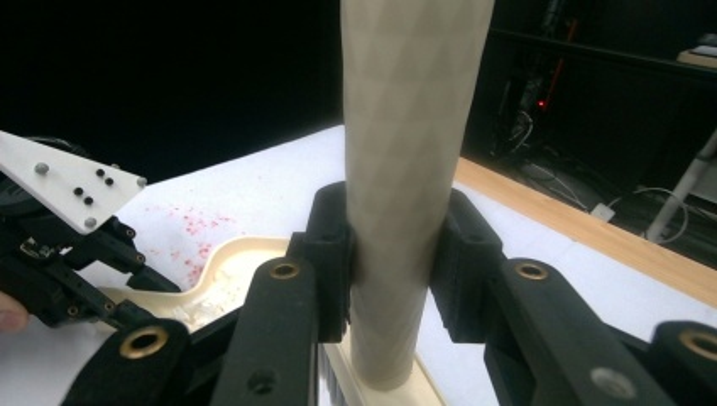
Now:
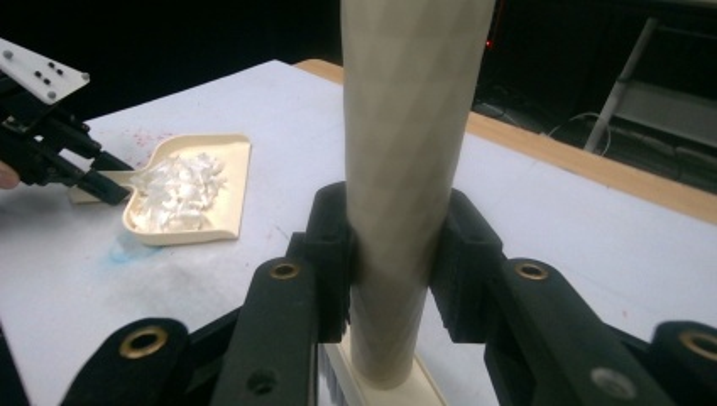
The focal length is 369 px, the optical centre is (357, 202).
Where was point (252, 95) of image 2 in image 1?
[321, 170]
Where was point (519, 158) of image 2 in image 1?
[683, 301]
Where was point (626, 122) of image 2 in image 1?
[707, 203]
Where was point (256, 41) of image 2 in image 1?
[308, 89]
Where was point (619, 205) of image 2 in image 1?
out of view
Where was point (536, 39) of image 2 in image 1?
[598, 105]
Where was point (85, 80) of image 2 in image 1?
[140, 178]
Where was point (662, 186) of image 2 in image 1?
out of view
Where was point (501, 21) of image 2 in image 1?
[558, 82]
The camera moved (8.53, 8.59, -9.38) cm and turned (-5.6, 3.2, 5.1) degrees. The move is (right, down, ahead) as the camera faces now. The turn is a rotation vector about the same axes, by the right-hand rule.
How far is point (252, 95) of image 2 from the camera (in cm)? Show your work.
Match in image 1: (321, 170)
Lens distortion: small
Corrected for the turn = (321, 170) rotated by (5.6, -3.2, -5.1) degrees = (295, 137)
Disparity in x = 295 − 252 = 43 px
Pixels from centre = 295 − 357 = -62 px
Depth = (focal length × move right − pixels from centre × move ahead) / disparity = (369 × 8.53 − (-62) × (-9.38)) / 43 = (3147.57 − 581.56) / 43 = 2566.01 / 43 = 59.7 cm
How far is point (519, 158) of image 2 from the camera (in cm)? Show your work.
Match in image 1: (683, 301)
Lens distortion: small
Corrected for the turn = (683, 301) rotated by (5.6, -3.2, -5.1) degrees = (648, 233)
Disparity in x = 648 − 519 = 129 px
Pixels from centre = 648 − 357 = 291 px
Depth = (focal length × move right − pixels from centre × move ahead) / disparity = (369 × 8.53 − 291 × (-9.38)) / 129 = (3147.57 − (-2729.58)) / 129 = 5877.15 / 129 = 45.6 cm
